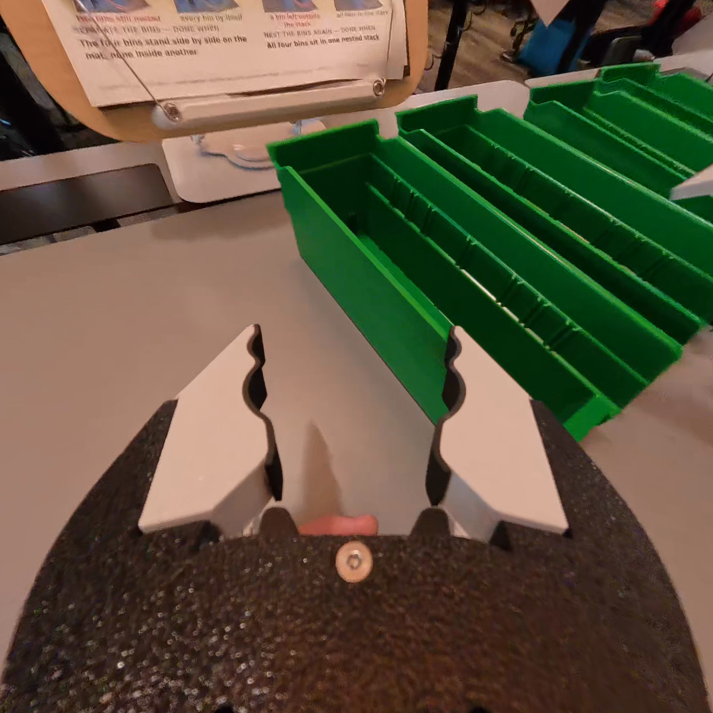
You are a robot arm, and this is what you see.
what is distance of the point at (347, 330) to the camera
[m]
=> Approximately 0.273 m.
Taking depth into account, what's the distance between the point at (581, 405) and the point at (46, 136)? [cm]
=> Approximately 84.6 cm.
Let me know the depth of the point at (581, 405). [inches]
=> Approximately 7.8 in.
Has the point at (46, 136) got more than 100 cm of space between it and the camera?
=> No.
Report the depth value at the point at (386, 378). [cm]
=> Approximately 25.0 cm.
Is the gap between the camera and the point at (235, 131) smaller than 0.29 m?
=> No.
